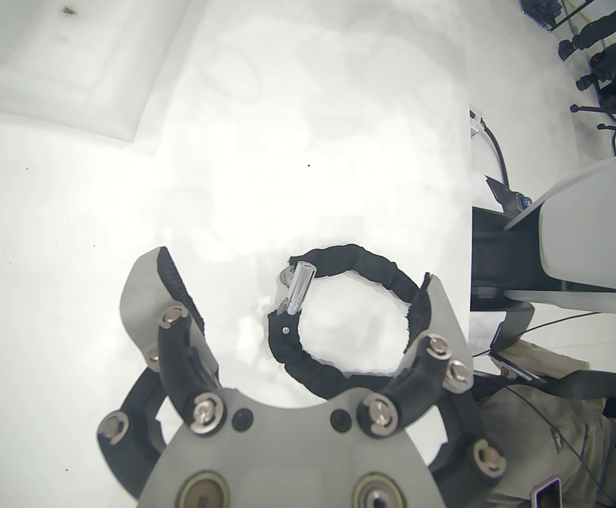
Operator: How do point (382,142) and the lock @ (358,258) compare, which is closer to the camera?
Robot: lock @ (358,258)
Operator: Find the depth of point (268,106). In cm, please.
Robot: 26.1
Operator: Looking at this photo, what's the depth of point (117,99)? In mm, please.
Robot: 190
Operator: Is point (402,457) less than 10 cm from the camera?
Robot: Yes
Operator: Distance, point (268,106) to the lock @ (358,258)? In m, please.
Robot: 0.203
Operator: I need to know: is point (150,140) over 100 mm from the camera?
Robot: Yes
